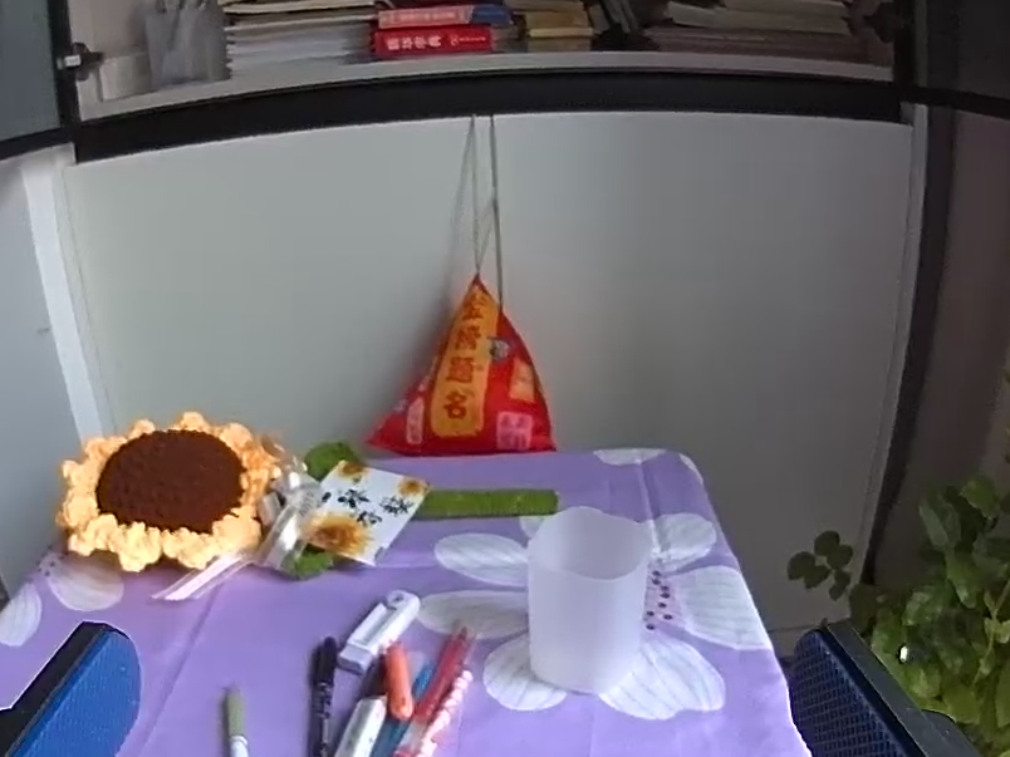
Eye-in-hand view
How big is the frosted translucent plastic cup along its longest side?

About 11.8 cm

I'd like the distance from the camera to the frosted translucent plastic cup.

About 42.9 cm

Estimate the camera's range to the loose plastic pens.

About 42.8 cm

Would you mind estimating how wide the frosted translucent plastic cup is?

About 7.1 cm

